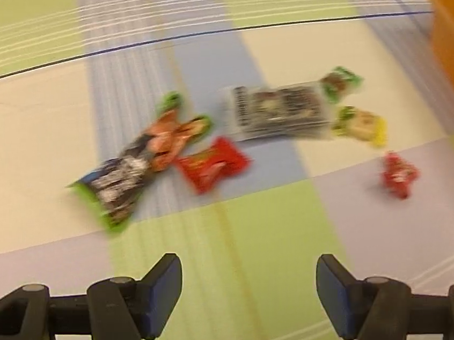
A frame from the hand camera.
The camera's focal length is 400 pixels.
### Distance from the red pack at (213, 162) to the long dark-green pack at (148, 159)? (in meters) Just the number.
0.044

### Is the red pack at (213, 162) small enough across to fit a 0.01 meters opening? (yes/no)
no

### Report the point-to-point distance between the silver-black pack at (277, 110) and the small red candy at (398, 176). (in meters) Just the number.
0.104

